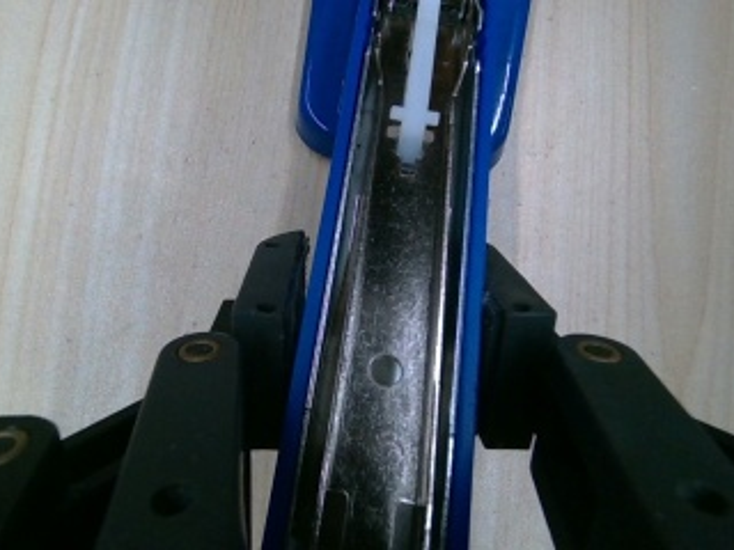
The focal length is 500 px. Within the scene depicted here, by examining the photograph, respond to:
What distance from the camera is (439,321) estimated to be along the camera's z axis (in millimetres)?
72

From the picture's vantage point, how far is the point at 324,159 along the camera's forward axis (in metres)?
0.122

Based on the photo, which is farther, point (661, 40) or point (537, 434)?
point (661, 40)

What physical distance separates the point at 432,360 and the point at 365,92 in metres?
0.046

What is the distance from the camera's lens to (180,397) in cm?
5.9

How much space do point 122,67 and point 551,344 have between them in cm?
12.0

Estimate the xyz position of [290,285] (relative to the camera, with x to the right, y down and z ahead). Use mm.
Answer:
(-13, 2, 80)

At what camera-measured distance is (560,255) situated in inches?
4.80

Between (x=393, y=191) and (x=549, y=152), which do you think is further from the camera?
(x=549, y=152)

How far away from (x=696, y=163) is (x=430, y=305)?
97mm

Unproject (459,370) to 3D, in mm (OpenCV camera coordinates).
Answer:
(13, 13, 70)

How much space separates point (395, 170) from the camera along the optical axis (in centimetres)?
8.0

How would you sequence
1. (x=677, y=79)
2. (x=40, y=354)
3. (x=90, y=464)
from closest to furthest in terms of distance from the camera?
1. (x=90, y=464)
2. (x=40, y=354)
3. (x=677, y=79)

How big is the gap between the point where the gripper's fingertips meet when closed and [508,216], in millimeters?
36

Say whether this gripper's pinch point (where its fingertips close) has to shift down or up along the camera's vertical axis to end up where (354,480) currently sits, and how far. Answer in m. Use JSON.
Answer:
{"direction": "down", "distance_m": 0.025}

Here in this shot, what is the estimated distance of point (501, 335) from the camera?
0.238ft

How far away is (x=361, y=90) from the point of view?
3.29 inches

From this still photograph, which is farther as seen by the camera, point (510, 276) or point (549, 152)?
point (549, 152)

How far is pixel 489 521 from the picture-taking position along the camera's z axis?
0.111 m

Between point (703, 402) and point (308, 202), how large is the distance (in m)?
0.103

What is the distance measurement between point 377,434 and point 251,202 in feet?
0.234

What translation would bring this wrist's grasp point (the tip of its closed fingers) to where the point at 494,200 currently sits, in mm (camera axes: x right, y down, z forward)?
(27, -20, 11)

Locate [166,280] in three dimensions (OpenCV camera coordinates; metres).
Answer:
(-0.047, 0.001, 0.115)

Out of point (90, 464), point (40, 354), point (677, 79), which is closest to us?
point (90, 464)

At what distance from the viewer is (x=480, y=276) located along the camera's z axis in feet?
0.246

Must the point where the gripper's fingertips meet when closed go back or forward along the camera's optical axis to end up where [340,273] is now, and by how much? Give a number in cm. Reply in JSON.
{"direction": "back", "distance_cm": 3.8}

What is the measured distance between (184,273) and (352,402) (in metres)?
0.065
